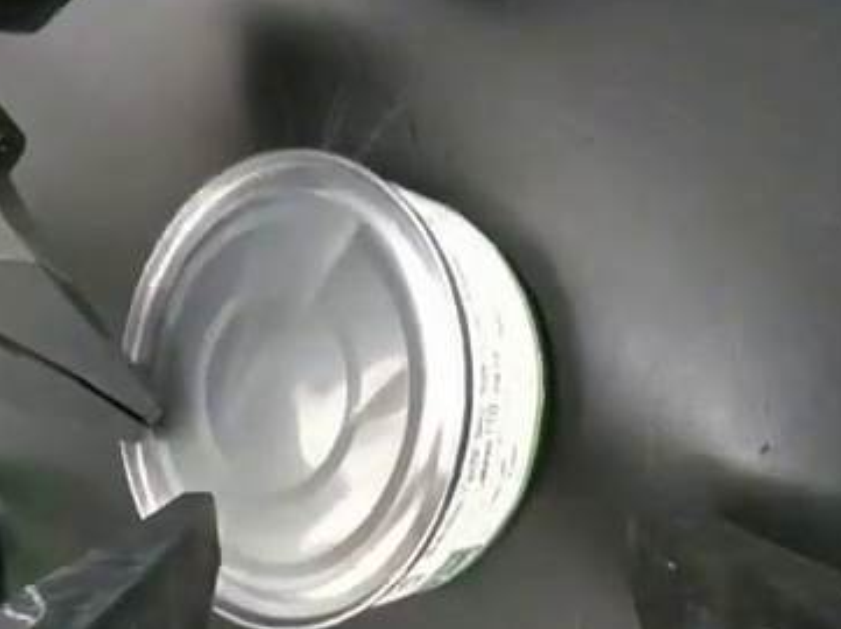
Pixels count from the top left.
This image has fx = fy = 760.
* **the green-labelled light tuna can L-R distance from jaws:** 1.8 cm left
